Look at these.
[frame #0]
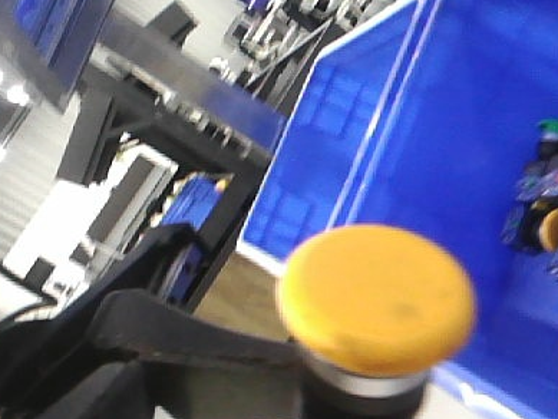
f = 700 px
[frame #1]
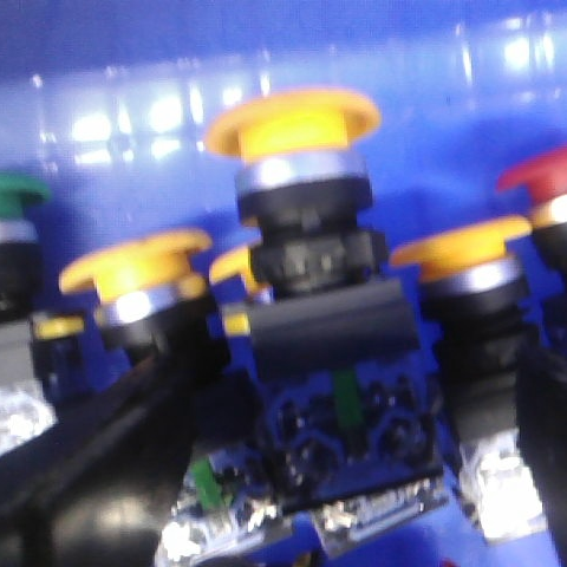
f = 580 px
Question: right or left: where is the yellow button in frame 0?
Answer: right

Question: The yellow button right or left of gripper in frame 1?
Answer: right

